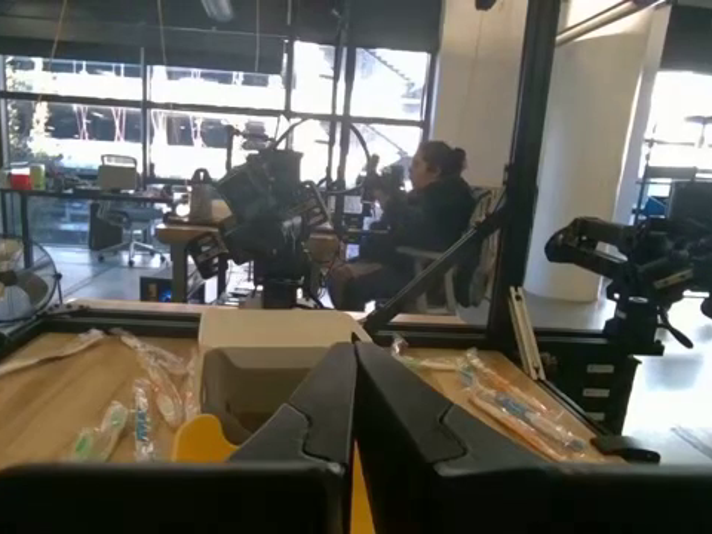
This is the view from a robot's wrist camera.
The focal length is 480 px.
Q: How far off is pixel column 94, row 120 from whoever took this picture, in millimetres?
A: 4459 mm
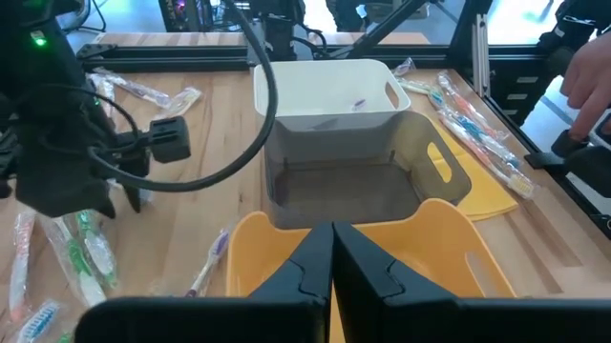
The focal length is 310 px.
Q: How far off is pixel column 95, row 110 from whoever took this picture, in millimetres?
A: 258 mm
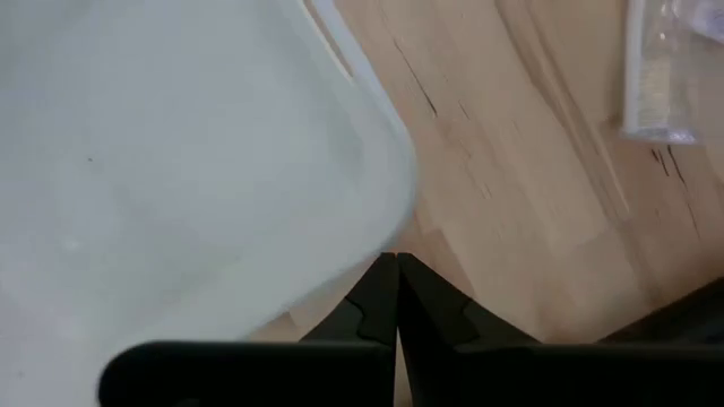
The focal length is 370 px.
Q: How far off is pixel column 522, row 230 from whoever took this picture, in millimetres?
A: 180 mm
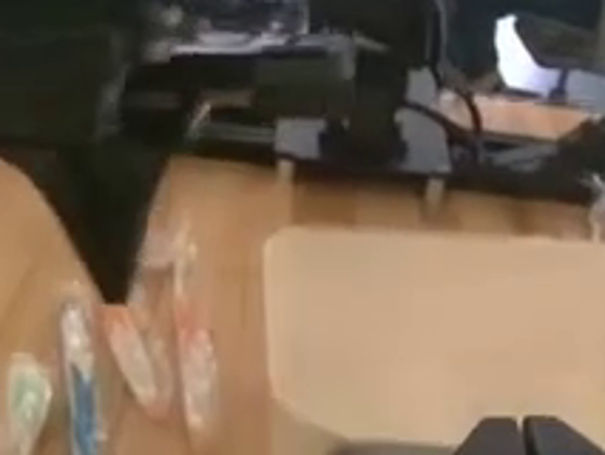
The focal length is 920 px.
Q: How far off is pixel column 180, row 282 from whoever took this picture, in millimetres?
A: 555 mm
